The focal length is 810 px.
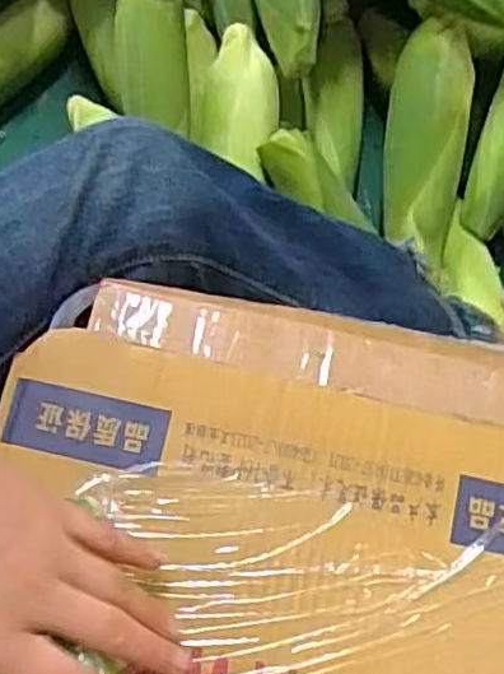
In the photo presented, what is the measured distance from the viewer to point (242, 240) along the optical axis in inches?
20.38

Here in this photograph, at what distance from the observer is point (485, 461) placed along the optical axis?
424 mm

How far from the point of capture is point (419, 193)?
0.72 m

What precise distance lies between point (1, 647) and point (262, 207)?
330mm

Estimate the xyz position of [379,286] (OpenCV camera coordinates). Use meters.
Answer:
(0.088, -0.033, 0.590)

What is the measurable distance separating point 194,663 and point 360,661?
81mm

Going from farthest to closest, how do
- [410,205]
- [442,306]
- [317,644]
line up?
[410,205] > [442,306] > [317,644]

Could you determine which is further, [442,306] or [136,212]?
[442,306]

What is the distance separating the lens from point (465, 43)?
748mm

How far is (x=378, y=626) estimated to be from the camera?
0.39 metres

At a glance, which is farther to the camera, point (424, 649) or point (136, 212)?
point (136, 212)

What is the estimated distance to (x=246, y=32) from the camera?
741 mm

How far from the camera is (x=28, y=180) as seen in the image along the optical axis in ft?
1.58

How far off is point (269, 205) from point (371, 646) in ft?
0.94

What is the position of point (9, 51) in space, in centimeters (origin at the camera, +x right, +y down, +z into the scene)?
(-23.8, -27.2, 82.3)

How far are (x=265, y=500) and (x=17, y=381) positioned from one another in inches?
5.69

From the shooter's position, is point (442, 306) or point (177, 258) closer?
point (177, 258)

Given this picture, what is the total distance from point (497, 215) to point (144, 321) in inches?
16.17

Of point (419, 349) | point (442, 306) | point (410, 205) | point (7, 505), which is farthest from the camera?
point (410, 205)

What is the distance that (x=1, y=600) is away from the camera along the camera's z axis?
0.30 m

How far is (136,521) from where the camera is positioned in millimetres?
399

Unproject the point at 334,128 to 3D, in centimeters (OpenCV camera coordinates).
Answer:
(7.6, -19.5, 82.8)

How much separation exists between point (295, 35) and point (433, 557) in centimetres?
48.6
